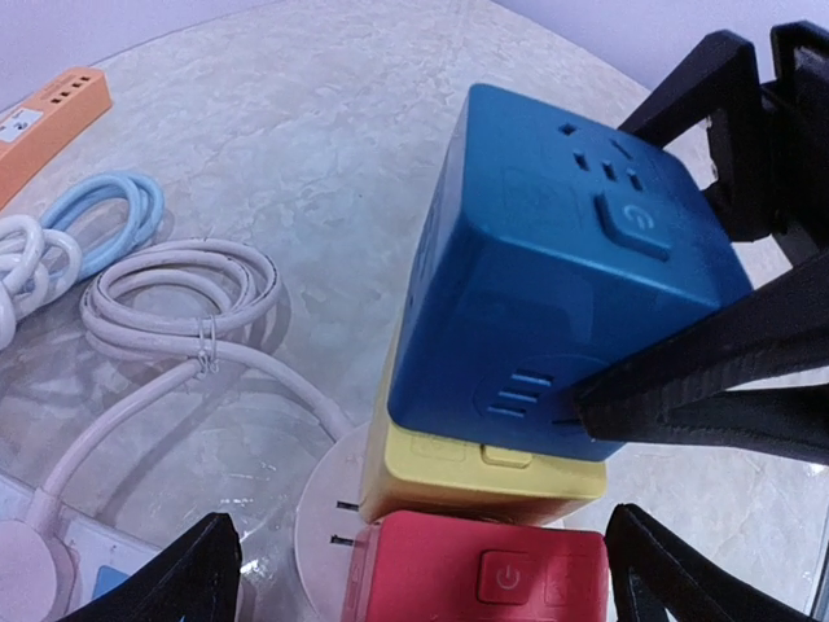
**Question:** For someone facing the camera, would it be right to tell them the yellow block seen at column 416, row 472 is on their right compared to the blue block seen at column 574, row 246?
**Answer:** yes

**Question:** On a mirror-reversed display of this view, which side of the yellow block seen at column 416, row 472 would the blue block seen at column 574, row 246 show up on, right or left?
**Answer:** left

